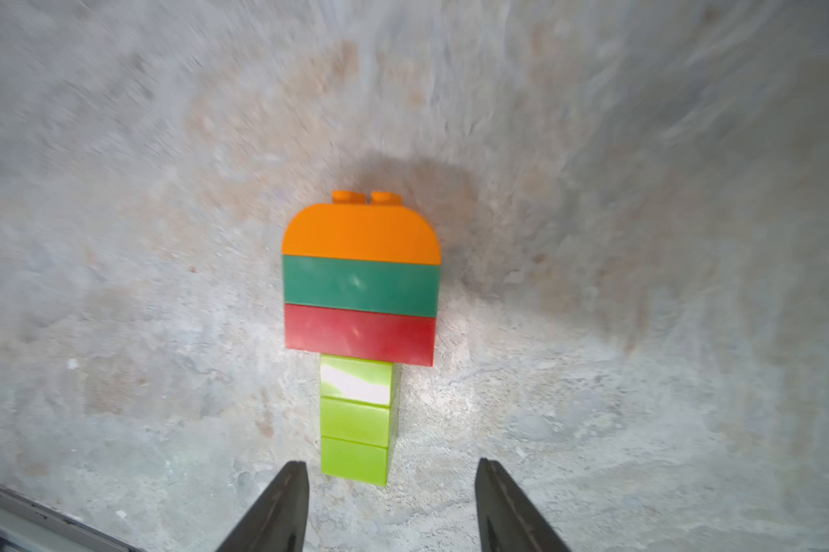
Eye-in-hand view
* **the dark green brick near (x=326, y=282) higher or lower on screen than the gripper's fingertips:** higher
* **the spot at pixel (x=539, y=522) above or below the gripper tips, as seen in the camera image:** below
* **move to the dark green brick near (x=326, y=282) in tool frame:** left 2.5 cm, then up 3.6 cm, then forward 4.7 cm
